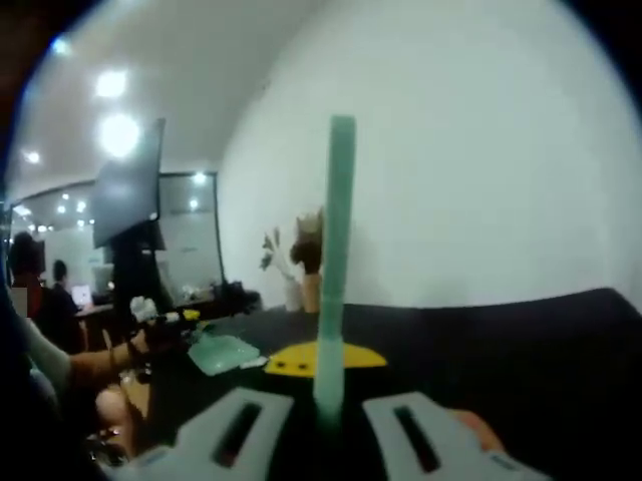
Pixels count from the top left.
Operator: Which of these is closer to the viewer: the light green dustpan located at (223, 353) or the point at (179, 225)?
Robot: light green dustpan located at (223, 353)
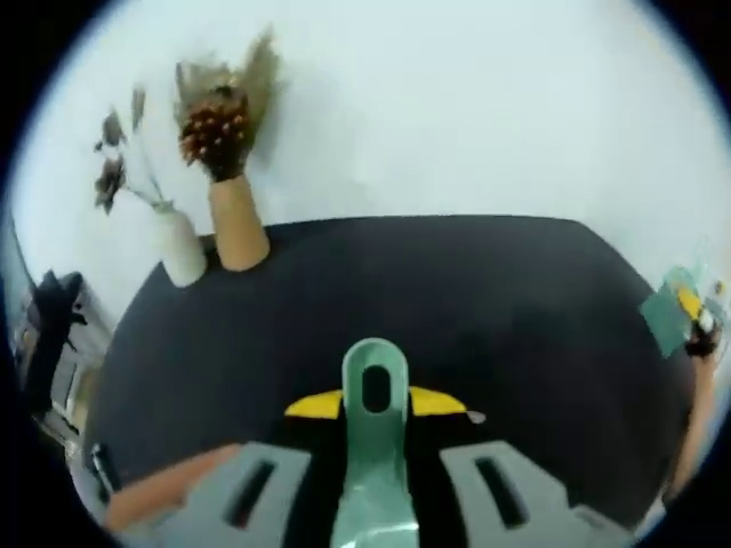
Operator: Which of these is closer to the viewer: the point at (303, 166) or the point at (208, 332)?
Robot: point at (208, 332)
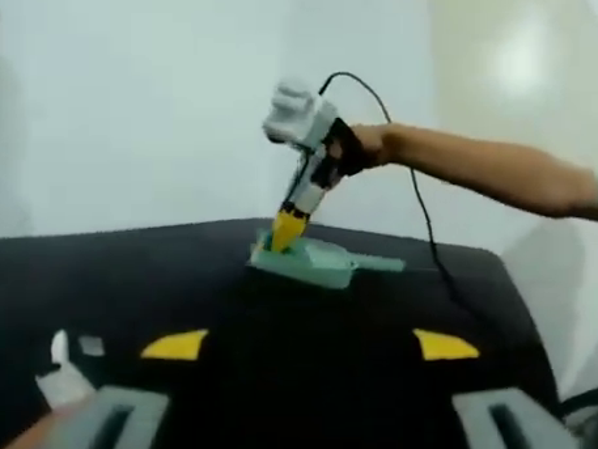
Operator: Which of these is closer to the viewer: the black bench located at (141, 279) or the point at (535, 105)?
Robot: black bench located at (141, 279)
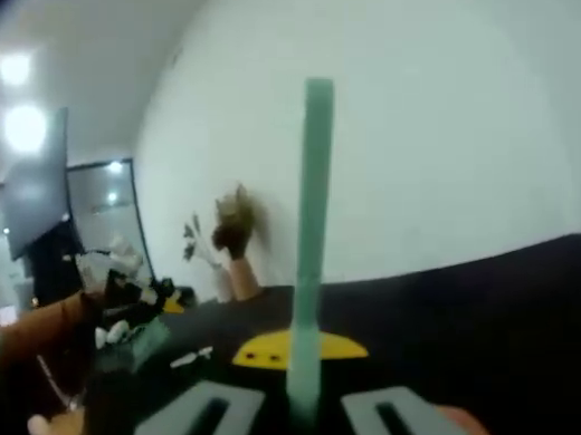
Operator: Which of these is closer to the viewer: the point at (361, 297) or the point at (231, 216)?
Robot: point at (361, 297)
